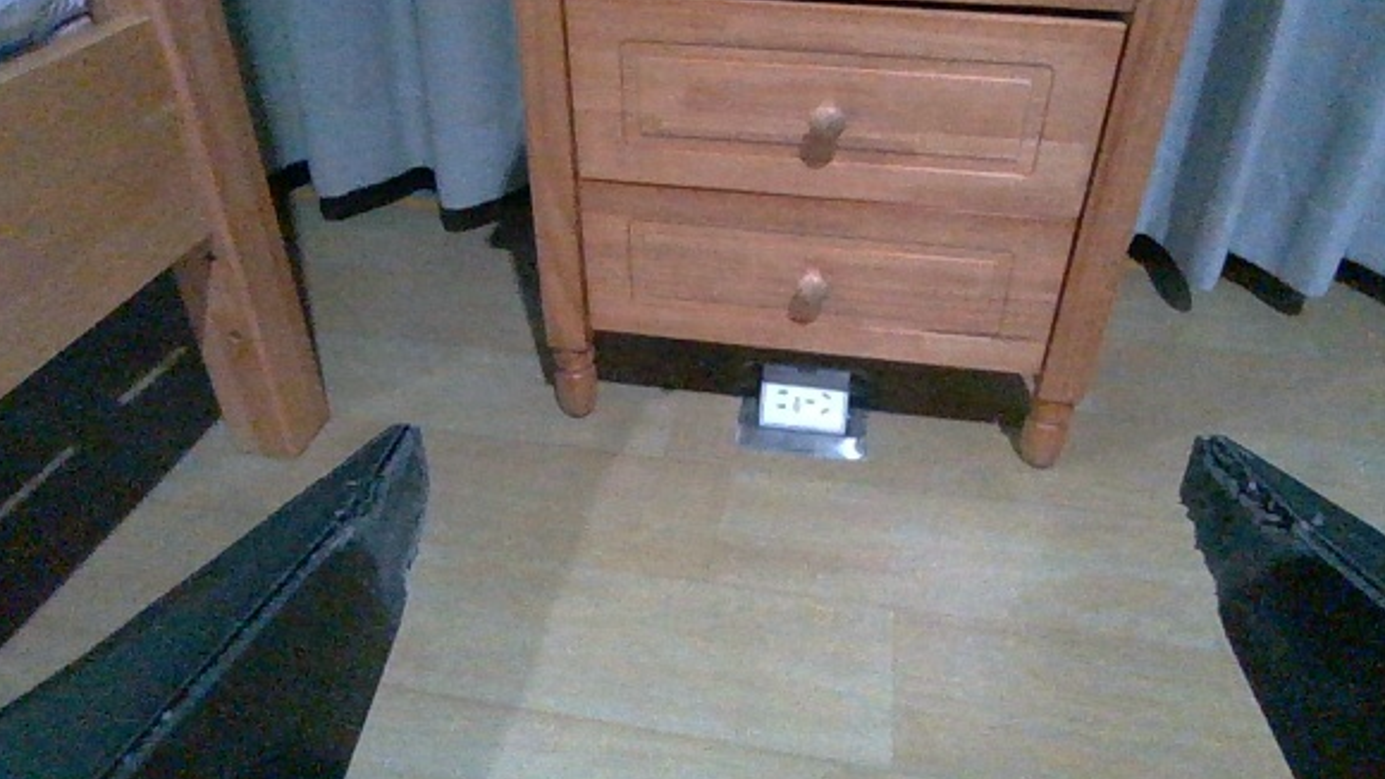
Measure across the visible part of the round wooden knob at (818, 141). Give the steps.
True size ≈ 4.9 cm
Edges: (809, 165), (835, 103)
Apparent size = √((835 − 809)² + (165 − 103)²) = 67 px
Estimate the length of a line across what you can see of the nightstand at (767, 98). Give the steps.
True size ≈ 42.9 cm
Edges: (525, 72), (1154, 141)
Apparent size = √((1154 − 525)² + (141 − 72)²) = 633 px
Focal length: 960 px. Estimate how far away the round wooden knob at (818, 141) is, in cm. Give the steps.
Depth = focal length × true size / apparent size = 960 × 4.9 / 67 = 70.2 cm
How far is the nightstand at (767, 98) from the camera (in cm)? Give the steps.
Depth = focal length × true size / apparent size = 960 × 42.9 / 633 = 65.1 cm
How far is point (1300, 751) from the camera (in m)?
0.084
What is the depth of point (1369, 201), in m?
0.970
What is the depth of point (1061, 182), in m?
0.659
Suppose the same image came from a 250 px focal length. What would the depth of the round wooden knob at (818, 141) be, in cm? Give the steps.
Depth = focal length × true size / apparent size = 250 × 4.9 / 67 = 18.3 cm
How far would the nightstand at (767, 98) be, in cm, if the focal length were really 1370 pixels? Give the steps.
Depth = focal length × true size / apparent size = 1370 × 42.9 / 633 = 92.8 cm
